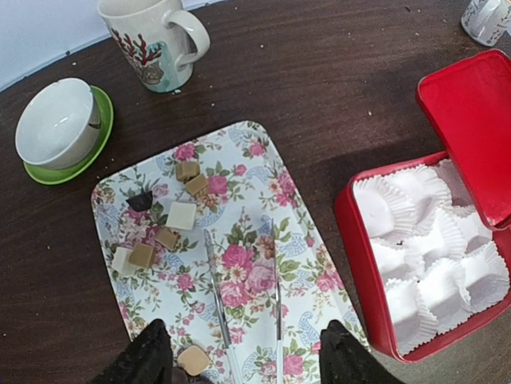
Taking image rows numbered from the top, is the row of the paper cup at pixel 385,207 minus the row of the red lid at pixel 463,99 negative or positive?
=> positive
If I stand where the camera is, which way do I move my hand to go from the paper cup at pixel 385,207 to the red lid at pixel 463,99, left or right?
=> right
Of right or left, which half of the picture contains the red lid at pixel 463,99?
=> right
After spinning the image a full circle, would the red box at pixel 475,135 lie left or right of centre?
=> right
